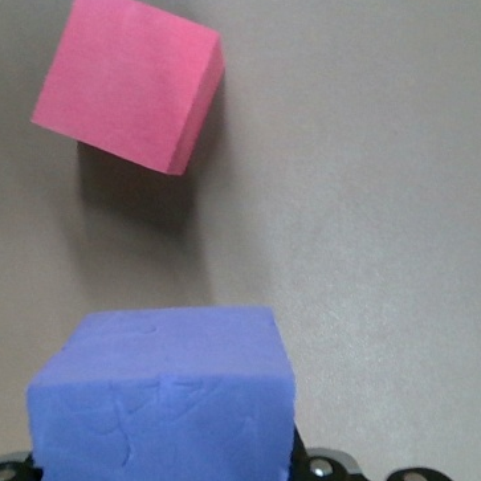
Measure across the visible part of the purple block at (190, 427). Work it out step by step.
Actual size ~ 6.1 cm
Endpoints: (31, 427), (293, 427)
Apparent size = 293 - 31 = 262 px
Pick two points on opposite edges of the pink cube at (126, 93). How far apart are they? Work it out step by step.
Actual size ~ 5.8 cm
Endpoints: (105, 150), (158, 10)
Apparent size = sqrt((158 - 105)**2 + (150 - 10)**2) = 150 px
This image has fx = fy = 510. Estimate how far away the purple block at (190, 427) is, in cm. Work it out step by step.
Depth = focal length * actual size / apparent size = 510 * 6.1 / 262 = 11.9 cm
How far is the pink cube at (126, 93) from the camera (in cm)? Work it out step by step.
Depth = focal length * actual size / apparent size = 510 * 5.8 / 150 = 19.7 cm
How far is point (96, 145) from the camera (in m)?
0.204
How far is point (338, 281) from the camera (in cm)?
26.4
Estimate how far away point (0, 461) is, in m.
0.117
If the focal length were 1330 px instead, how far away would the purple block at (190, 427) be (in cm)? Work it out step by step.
Depth = focal length * actual size / apparent size = 1330 * 6.1 / 262 = 31.0 cm
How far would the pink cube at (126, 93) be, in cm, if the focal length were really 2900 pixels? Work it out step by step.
Depth = focal length * actual size / apparent size = 2900 * 5.8 / 150 = 112.1 cm
